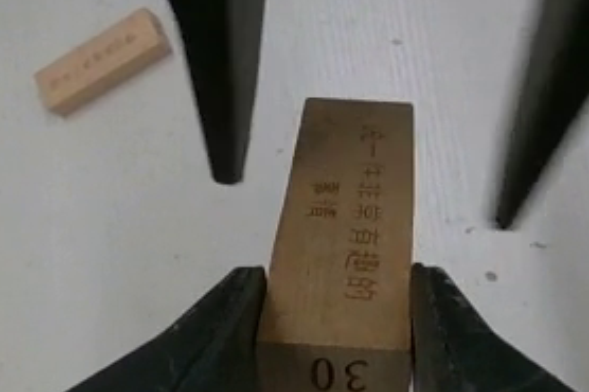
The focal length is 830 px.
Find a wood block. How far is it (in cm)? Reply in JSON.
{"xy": [333, 335], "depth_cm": 13.1}
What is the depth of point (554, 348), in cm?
38.3
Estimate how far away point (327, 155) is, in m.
0.17
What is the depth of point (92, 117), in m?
0.46
